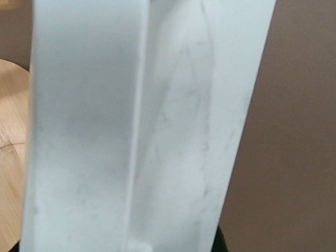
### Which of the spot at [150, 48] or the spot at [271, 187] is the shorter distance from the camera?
The spot at [150, 48].

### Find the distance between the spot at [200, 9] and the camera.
0.086 m.

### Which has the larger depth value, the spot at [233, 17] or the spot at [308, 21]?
The spot at [308, 21].

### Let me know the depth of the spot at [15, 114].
0.360 m.

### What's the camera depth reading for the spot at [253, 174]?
0.431 m.

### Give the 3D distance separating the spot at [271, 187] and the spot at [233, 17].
0.372 m.

